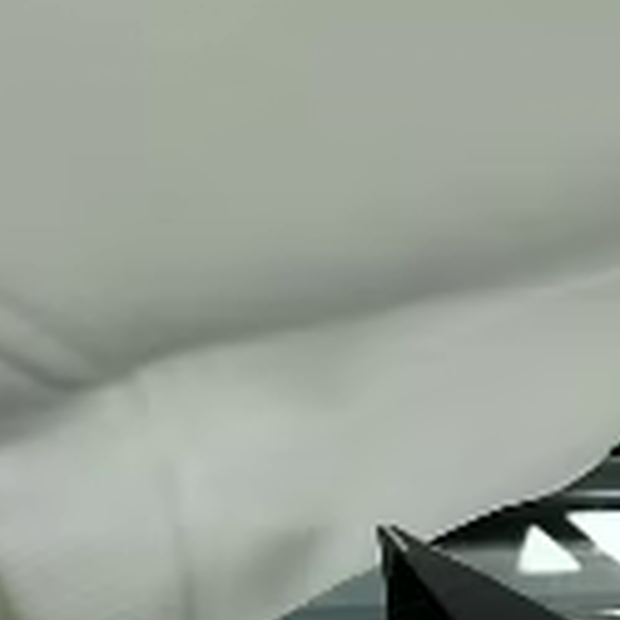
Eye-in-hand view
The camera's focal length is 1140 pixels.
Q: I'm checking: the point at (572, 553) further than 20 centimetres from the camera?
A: yes
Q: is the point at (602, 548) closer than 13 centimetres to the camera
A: no
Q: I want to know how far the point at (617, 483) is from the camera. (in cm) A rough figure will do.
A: about 28 centimetres
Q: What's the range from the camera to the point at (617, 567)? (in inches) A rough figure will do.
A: about 11 inches
